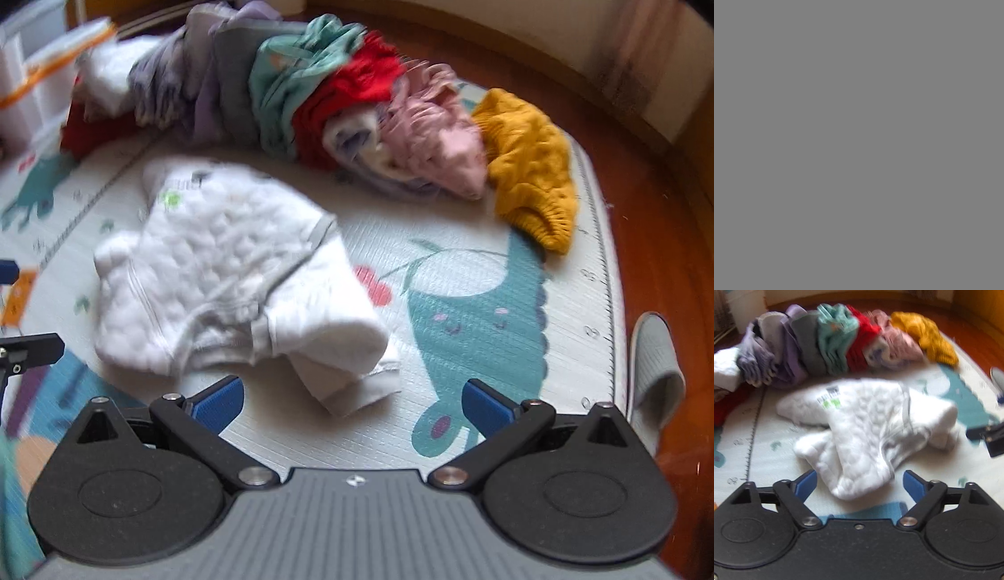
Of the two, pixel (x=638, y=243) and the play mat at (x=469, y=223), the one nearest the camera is the play mat at (x=469, y=223).
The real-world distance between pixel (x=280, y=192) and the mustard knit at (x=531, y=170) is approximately 13.8 in.
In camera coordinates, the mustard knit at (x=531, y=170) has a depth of 16.1 in.
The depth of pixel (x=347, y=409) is 10.8 in.
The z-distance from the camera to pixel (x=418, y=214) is 16.3 in.
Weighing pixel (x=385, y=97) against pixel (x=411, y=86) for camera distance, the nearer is pixel (x=385, y=97).
